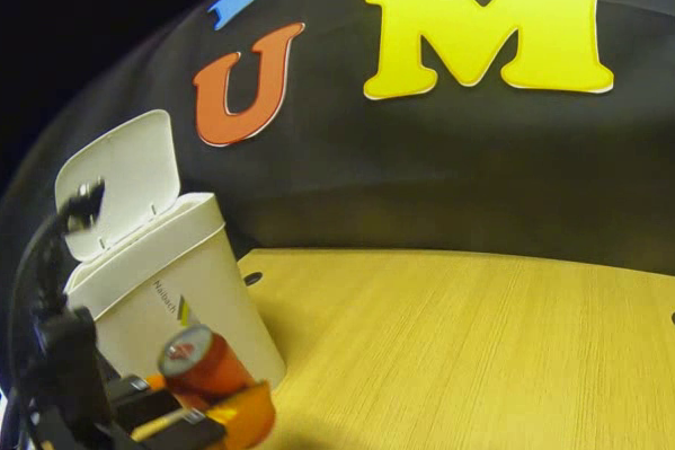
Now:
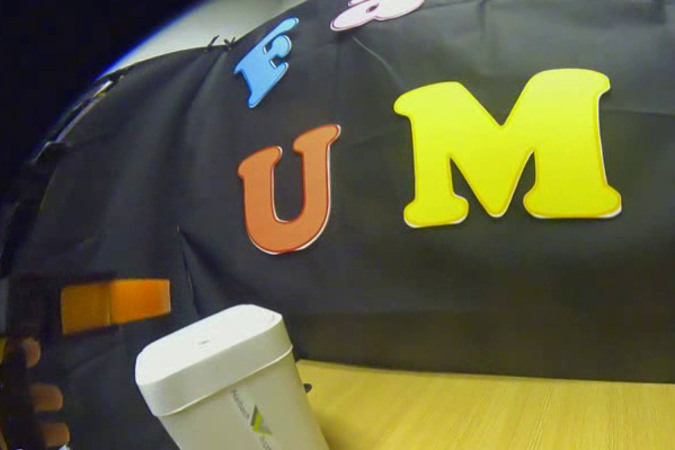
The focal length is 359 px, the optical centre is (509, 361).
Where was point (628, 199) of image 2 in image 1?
[621, 78]
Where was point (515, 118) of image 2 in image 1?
[500, 1]
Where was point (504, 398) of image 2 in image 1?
[466, 279]
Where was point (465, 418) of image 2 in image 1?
[423, 301]
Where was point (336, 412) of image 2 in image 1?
[284, 297]
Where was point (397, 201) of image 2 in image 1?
[357, 78]
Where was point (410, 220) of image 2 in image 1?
[371, 93]
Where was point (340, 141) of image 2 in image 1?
[303, 35]
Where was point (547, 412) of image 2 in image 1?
[513, 294]
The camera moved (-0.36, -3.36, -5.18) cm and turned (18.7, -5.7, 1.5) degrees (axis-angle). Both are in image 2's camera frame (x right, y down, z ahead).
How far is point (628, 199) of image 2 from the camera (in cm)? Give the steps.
Match in image 1: (621, 78)
Lens distortion: too large to triangulate
Estimated depth ≈ 45.8 cm
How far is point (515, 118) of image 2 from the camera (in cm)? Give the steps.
Match in image 1: (500, 1)
Lens distortion: too large to triangulate
Estimated depth ≈ 43.3 cm
